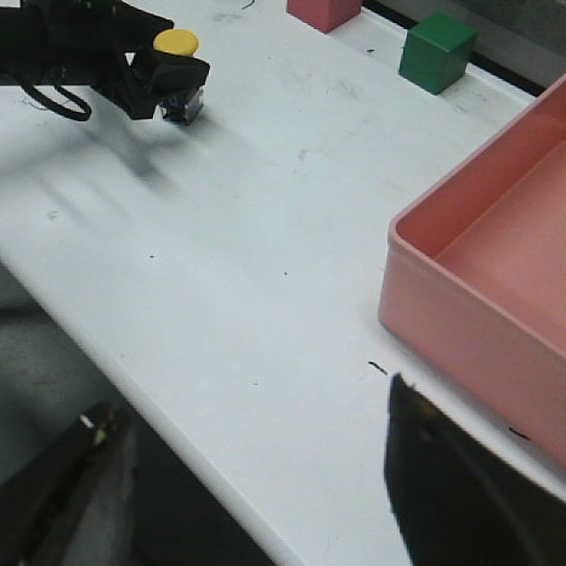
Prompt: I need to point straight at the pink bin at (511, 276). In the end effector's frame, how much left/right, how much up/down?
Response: Right: 197 millimeters, down: 89 millimeters

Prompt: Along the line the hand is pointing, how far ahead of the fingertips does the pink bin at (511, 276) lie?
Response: 333 millimeters

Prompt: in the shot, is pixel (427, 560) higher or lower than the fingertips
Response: Lower

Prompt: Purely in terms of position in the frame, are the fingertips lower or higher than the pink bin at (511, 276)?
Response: Lower

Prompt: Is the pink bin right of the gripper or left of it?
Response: Right

